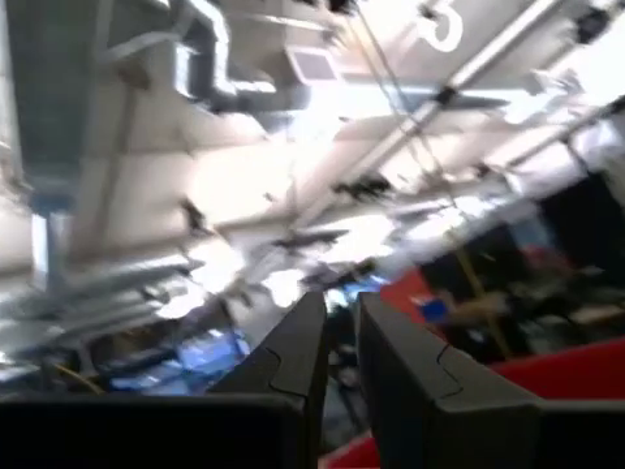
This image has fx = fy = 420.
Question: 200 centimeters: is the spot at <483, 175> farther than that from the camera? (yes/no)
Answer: Yes.

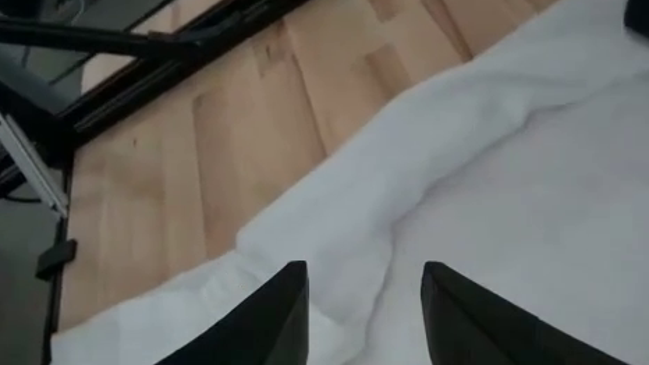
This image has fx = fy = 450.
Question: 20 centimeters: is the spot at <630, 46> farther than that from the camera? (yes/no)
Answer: Yes.

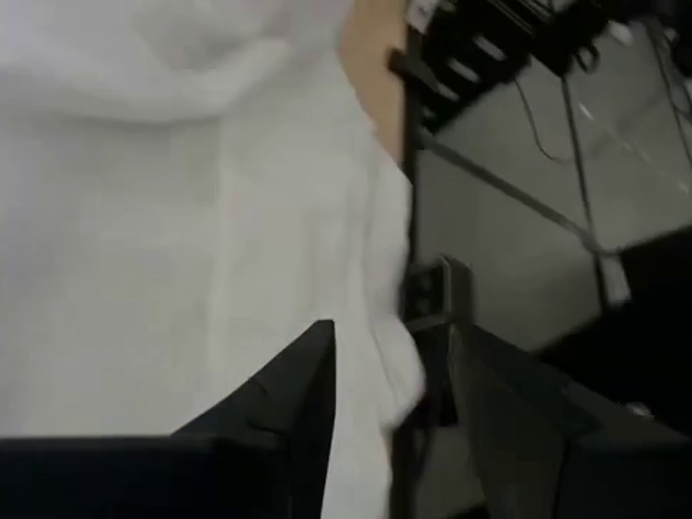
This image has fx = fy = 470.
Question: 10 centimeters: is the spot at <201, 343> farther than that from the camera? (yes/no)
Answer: Yes.

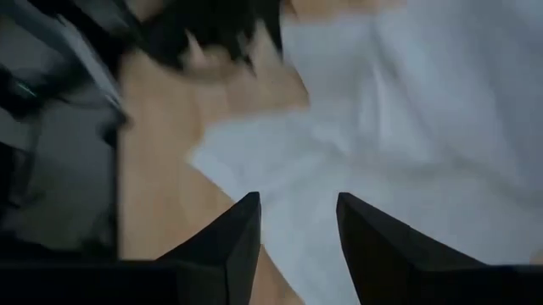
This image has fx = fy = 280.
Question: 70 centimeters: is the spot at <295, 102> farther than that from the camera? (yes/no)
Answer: No.

